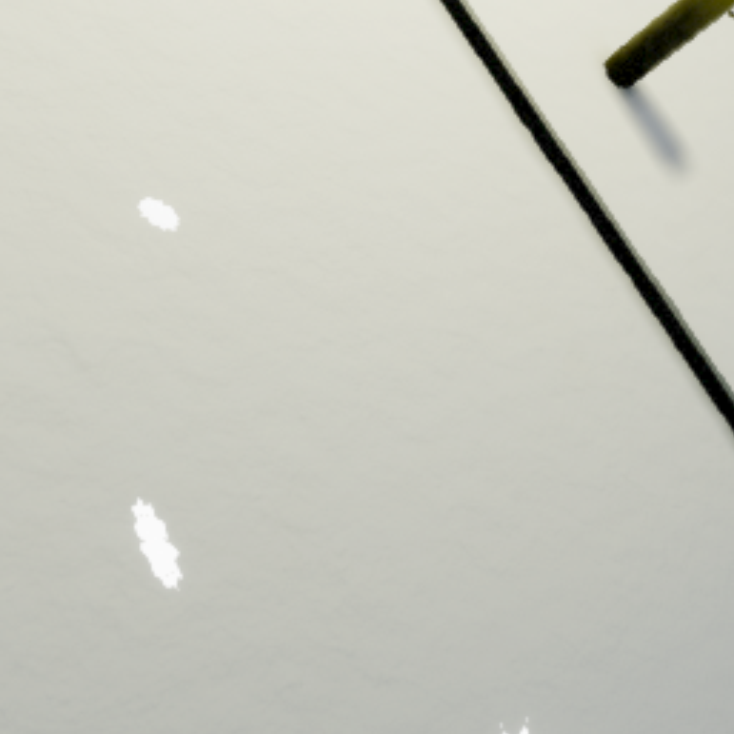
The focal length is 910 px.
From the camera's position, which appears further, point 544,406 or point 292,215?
point 544,406

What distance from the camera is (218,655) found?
322cm

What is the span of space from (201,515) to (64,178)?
53.0 inches

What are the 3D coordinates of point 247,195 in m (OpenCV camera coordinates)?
(-0.50, -0.73, 3.78)

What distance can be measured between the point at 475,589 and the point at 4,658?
173 centimetres

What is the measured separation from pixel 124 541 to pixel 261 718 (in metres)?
0.74

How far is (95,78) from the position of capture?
360 centimetres

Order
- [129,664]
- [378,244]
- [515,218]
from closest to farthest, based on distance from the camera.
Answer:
1. [129,664]
2. [378,244]
3. [515,218]

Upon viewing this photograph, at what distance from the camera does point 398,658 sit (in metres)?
3.51

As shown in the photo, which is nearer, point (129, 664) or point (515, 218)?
point (129, 664)

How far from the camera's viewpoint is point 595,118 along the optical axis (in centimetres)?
474

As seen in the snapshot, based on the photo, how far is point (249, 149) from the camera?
3.84m

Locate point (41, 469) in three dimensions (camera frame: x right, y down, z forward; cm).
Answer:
(-106, 31, 311)

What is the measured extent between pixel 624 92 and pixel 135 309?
3.08 metres

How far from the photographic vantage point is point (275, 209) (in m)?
3.84

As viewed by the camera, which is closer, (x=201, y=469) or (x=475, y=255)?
(x=201, y=469)

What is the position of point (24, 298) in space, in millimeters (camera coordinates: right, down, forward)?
(-1193, -258, 3231)

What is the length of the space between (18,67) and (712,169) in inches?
147

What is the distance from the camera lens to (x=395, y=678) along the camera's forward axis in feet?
11.4

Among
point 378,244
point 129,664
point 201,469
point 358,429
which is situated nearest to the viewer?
point 129,664

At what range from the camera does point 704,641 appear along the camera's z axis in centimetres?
422

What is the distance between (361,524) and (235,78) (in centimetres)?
197

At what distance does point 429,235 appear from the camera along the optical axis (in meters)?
4.18
